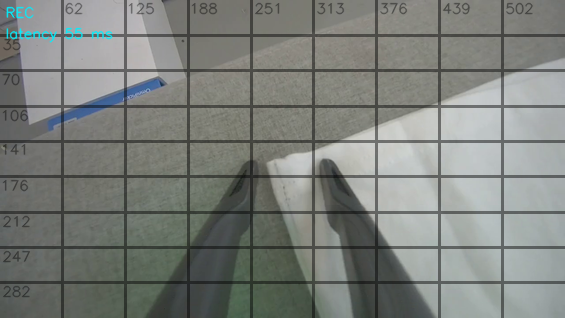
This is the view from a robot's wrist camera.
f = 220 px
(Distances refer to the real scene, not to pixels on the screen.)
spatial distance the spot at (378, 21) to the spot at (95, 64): 41.0 centimeters
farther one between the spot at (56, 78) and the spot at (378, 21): The spot at (56, 78)
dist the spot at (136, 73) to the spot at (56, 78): 13.6 centimeters
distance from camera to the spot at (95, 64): 33.1 centimeters
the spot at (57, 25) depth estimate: 34.4 centimeters
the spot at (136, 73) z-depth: 33.2 centimeters
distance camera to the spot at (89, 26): 34.1 centimeters
